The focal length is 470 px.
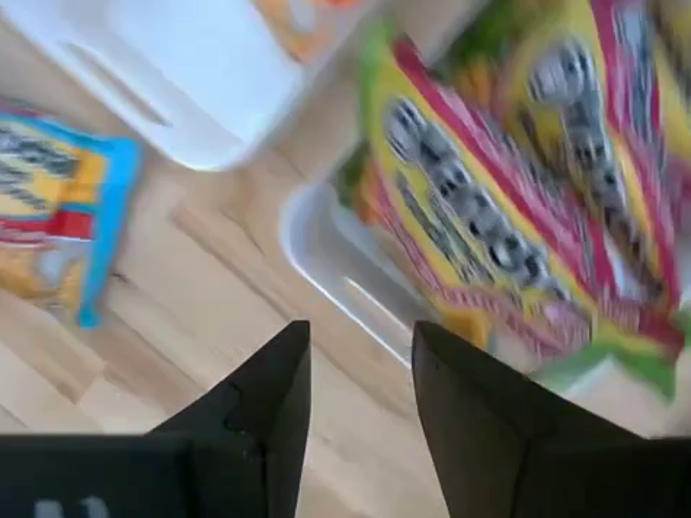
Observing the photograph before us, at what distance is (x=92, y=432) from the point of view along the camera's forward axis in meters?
0.325

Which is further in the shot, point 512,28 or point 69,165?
point 69,165

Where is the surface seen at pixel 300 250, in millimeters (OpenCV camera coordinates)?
(-27, -5, 279)

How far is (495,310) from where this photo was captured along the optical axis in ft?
0.559

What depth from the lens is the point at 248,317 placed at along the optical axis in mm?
292

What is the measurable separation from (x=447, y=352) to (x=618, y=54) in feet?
0.399

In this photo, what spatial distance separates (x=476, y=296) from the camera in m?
0.171

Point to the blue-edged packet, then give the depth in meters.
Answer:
(13,182), 0.247 meters

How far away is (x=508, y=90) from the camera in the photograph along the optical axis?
0.168 metres

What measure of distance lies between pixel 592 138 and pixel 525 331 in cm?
6.7

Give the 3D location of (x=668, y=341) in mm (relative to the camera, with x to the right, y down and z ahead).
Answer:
(106, 27, 159)

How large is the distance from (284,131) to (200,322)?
0.131 m

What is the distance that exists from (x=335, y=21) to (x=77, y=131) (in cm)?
15.3

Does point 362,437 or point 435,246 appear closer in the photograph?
point 435,246

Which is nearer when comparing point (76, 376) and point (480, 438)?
point (480, 438)

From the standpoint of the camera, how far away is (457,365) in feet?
0.266

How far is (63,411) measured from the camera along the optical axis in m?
0.320

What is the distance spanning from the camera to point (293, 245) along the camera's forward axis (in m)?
0.278
